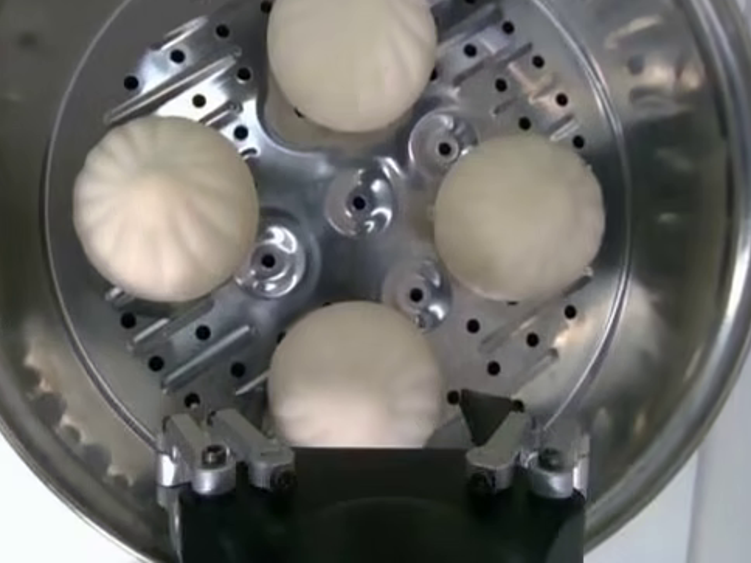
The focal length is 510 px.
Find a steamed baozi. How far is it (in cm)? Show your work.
Position in the image: (354, 374)
Edge pixels: (272, 374), (441, 374)
Span in the image = 441 - 272 = 169 px
Real span ≈ 7.8 cm
Distance from the camera = focal length · real span / span in the image = 510 · 7.8 / 169 = 23.5 cm
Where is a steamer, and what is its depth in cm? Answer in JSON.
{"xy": [11, 380], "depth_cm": 16.0}
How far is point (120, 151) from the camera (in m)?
0.192
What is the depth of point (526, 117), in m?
0.254
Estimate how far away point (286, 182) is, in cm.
24.0
